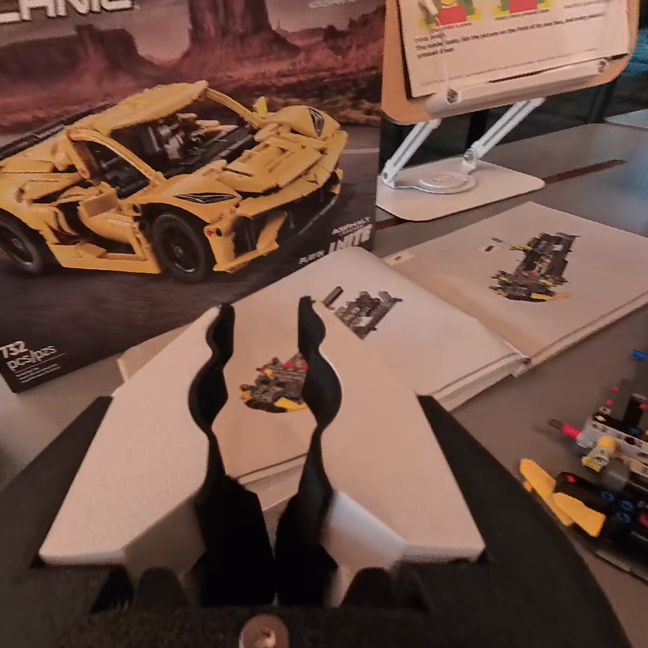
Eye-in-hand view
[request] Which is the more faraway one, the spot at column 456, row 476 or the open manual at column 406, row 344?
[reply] The open manual at column 406, row 344 is the more distant one.
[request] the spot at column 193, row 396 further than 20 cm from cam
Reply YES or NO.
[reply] NO
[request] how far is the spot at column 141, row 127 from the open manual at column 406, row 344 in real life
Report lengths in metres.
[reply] My estimate is 0.250 m.
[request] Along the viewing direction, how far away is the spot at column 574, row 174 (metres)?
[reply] 0.645 m, roughly.
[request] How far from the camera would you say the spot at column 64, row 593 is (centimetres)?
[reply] That's 5.0 cm.
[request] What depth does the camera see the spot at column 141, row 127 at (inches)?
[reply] I'd say 11.1 in.
